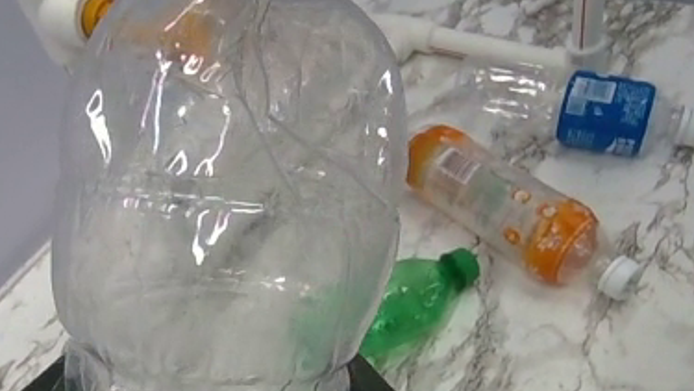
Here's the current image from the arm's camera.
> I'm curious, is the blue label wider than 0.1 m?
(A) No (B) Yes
A
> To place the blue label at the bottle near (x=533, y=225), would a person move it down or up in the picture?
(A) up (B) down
B
